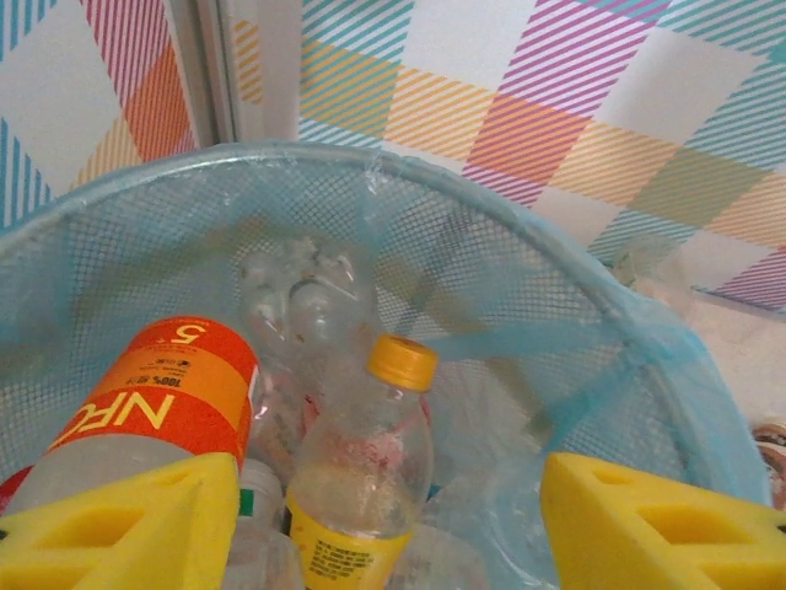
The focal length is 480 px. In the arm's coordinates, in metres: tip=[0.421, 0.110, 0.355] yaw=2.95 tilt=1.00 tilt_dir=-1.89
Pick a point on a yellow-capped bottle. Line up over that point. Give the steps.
Yellow-capped bottle: pixel (359, 486)
Where the gripper would land: (333, 535)
Error right in the image ≈ 0.010 m
Error up in the image ≈ 0.019 m
Image right, in the arm's axes = (cos(yaw), sin(yaw)) = (cos(2.95), sin(2.95)) = (-0.982, 0.190)
Image up, in the arm's axes = (-sin(yaw), cos(yaw)) = (-0.190, -0.982)
Move = error right × image right + error up × image up = 0.010 × (-0.982, 0.190) + 0.019 × (-0.190, -0.982) = (-0.013, -0.017) m
Target = tip + move = (0.421, 0.110) + (-0.013, -0.017) = (0.408, 0.093) m
Length of the move = √((-0.013)² + (-0.017)²) = 0.021 m
Lined up before the move (within 0.02 m)? 0.021 ≥ 0.02, so no
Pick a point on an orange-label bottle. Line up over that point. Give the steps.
Orange-label bottle: pixel (178, 387)
Where the gripper would land: (333, 535)
Error right in the image ≈ -0.057 m
Error up in the image ≈ 0.039 m
Image right, in the arm's axes = (cos(yaw), sin(yaw)) = (cos(2.95), sin(2.95)) = (-0.982, 0.190)
Image up, in the arm's axes = (-sin(yaw), cos(yaw)) = (-0.190, -0.982)
Move = error right × image right + error up × image up = -0.057 × (-0.982, 0.190) + 0.039 × (-0.190, -0.982) = (0.049, -0.049) m
Target = tip + move = (0.421, 0.110) + (0.049, -0.049) = (0.470, 0.061) m
Length of the move = √(0.049² + (-0.049)²) = 0.069 m
Lined up before the move (within 0.02 m)? 0.069 ≥ 0.02, so no
